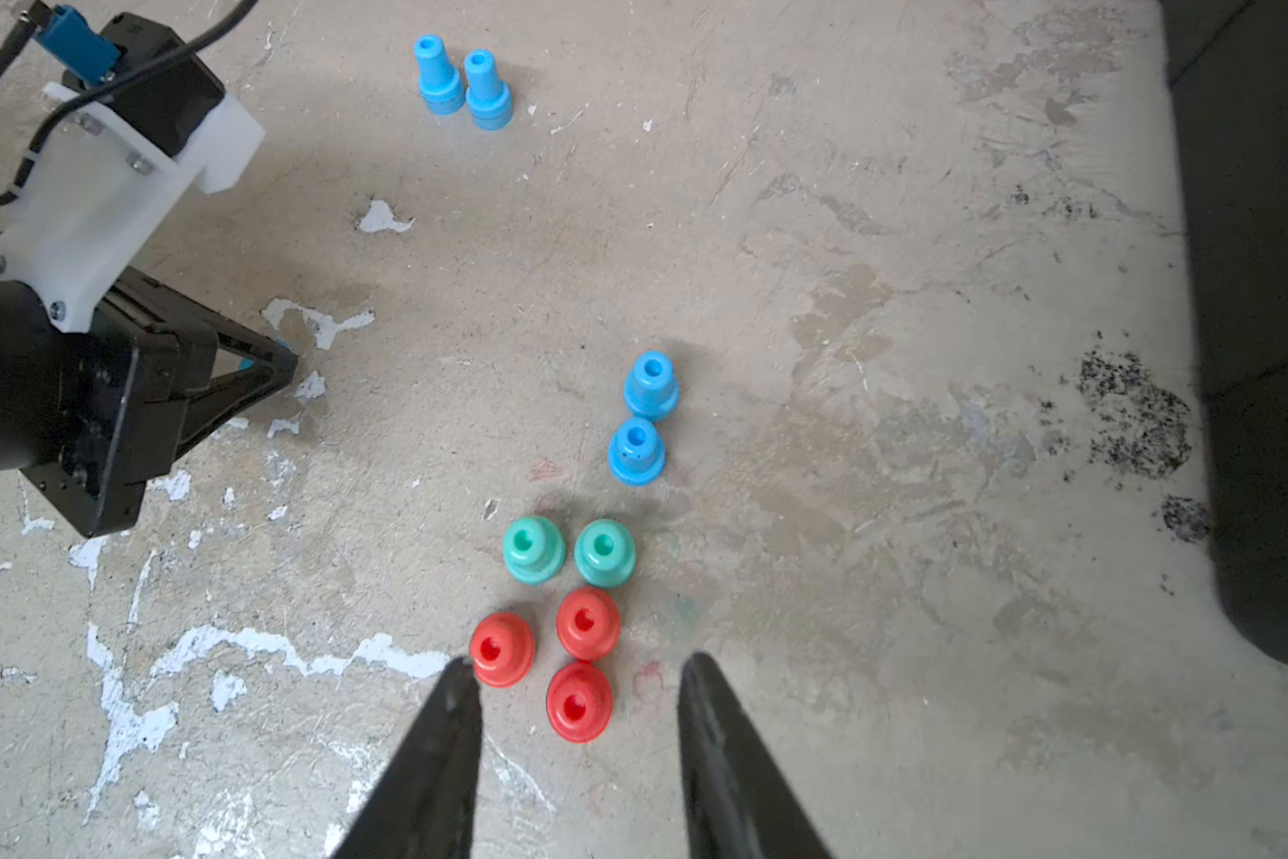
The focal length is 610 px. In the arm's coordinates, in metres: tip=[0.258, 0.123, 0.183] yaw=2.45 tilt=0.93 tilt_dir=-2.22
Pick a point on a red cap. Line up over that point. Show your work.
Red cap: at (580, 696)
Going straight down, the gripper lands at: (602, 679)
Gap right in the picture ≈ -0.008 m
Gap up in the picture ≈ -0.005 m
Picture right, in the arm's axes = (cos(yaw), sin(yaw)) = (cos(2.45), sin(2.45)) = (-0.770, 0.638)
Picture up, in the arm's axes = (-sin(yaw), cos(yaw)) = (-0.638, -0.770)
Move = gap right × picture right + gap up × picture up = -0.008 × (-0.770, 0.638) + (-0.005) × (-0.638, -0.770) = (0.009, -0.001) m
Target = tip + move = (0.258, 0.123) + (0.009, -0.001) = (0.267, 0.122) m
Length of the move = √(0.009² + (-0.001)²) = 0.009 m
Lined up before moving (within 0.02 m)? 0.009 < 0.02, so yes
